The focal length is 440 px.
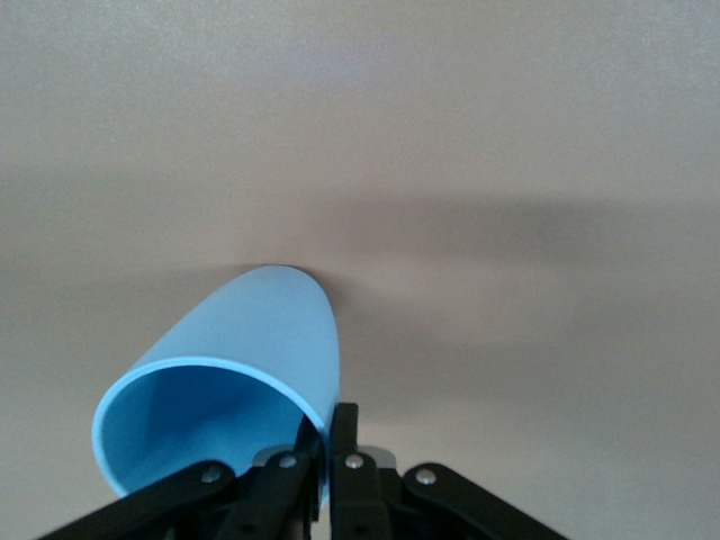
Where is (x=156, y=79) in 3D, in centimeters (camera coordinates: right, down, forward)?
(-9.3, -8.7, 19.5)

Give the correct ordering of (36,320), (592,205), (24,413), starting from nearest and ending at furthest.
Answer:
(592,205), (36,320), (24,413)

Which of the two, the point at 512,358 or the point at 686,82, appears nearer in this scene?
the point at 686,82

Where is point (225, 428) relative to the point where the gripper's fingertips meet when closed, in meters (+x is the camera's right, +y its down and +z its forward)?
(-0.045, 0.004, 0.014)

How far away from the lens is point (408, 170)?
209 millimetres

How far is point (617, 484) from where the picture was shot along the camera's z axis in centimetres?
27.8

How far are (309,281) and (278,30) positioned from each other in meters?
0.114

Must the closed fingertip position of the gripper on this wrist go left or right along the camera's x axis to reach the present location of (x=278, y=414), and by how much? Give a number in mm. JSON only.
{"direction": "left", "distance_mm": 25}

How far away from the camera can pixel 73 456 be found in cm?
27.3

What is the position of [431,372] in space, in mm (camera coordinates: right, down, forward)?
(39, 58, 249)

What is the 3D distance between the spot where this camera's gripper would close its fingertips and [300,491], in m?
0.056

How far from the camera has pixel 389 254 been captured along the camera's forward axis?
8.81 inches

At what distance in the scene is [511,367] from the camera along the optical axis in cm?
24.7

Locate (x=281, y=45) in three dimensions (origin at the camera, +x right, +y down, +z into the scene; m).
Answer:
(-0.036, -0.099, 0.190)

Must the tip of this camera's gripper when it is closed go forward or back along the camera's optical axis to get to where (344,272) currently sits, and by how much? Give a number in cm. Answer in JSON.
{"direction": "forward", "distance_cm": 6.4}

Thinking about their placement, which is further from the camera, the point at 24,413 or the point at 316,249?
the point at 24,413

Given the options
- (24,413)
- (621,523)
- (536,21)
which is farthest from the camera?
(621,523)

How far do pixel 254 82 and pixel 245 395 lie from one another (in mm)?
142

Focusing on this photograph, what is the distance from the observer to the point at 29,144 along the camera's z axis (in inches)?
8.10

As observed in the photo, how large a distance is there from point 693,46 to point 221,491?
0.249 metres

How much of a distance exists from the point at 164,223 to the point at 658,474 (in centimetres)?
33.1

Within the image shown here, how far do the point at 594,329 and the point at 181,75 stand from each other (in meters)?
0.245

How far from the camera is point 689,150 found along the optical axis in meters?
0.204

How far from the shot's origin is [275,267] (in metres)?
0.220

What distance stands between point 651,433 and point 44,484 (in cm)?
38.7

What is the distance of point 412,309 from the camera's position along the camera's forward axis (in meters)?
0.235
